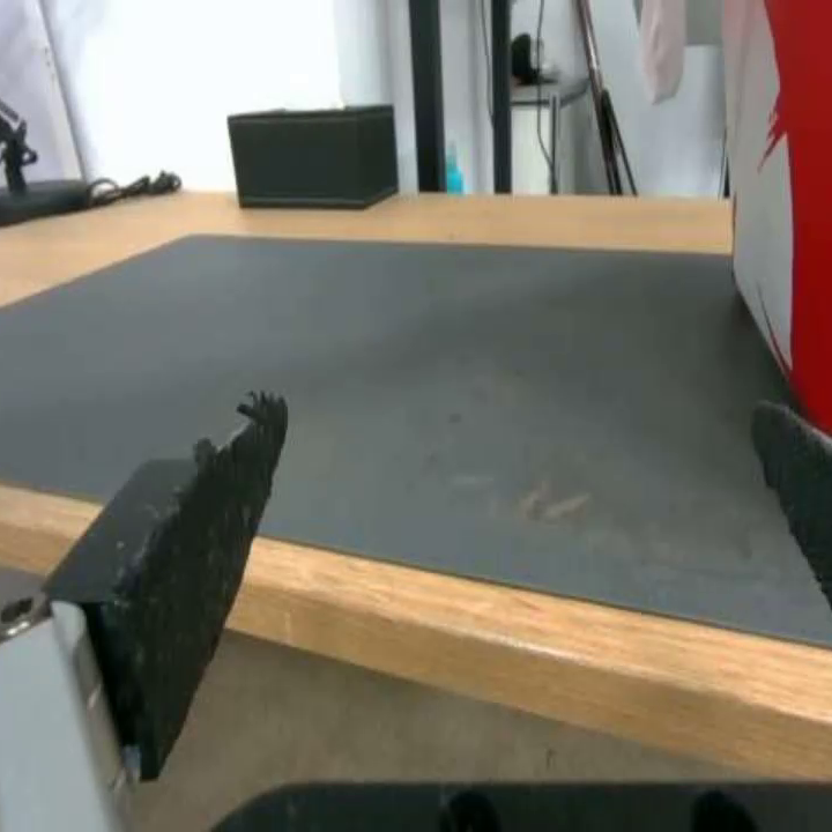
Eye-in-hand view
the black tissue box at (311, 157) long side: 229 mm
